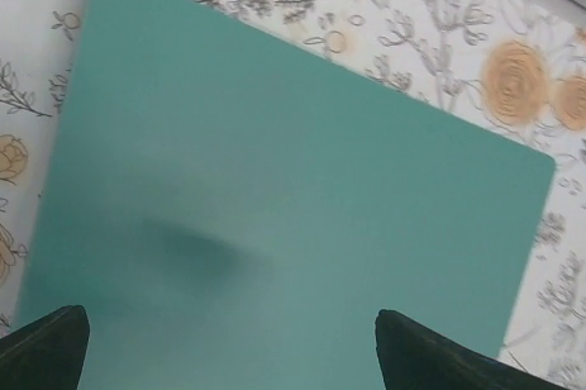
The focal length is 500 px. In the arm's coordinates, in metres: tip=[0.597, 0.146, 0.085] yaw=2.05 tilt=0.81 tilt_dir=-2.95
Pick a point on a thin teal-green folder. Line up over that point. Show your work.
Thin teal-green folder: at (248, 198)
Going straight down, the gripper lands at: (188, 287)
Error right in the picture ≈ 0.027 m
Error up in the picture ≈ 0.038 m
Picture right, in the arm's axes = (cos(yaw), sin(yaw)) = (cos(2.05), sin(2.05)) = (-0.461, 0.887)
Picture up, in the arm's axes = (-sin(yaw), cos(yaw)) = (-0.887, -0.461)
Move = error right × picture right + error up × picture up = 0.027 × (-0.461, 0.887) + 0.038 × (-0.887, -0.461) = (-0.046, 0.006) m
Goal = tip + move = (0.597, 0.146) + (-0.046, 0.006) = (0.551, 0.152) m
Length of the move = √((-0.046)² + 0.006²) = 0.046 m
Lined up already (within 0.02 m)? 0.046 ≥ 0.02, so no
